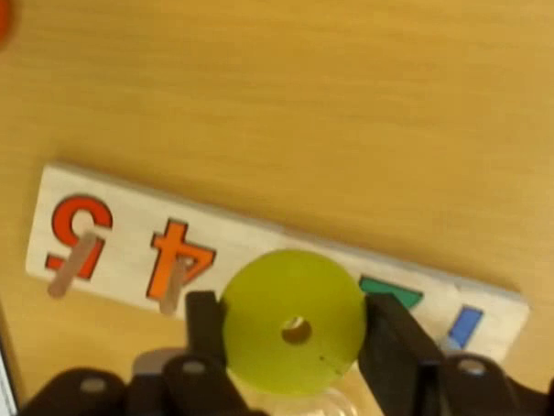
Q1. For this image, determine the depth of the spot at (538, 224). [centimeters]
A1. approx. 29.9 centimetres

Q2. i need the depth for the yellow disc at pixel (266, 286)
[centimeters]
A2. approx. 15.7 centimetres

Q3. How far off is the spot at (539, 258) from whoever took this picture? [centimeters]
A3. approx. 30.5 centimetres

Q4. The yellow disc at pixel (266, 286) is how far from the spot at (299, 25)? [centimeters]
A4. approx. 13.9 centimetres

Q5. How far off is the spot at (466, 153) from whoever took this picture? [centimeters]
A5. approx. 28.6 centimetres

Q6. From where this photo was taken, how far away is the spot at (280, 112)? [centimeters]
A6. approx. 27.8 centimetres

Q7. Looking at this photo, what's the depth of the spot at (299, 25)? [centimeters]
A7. approx. 26.5 centimetres

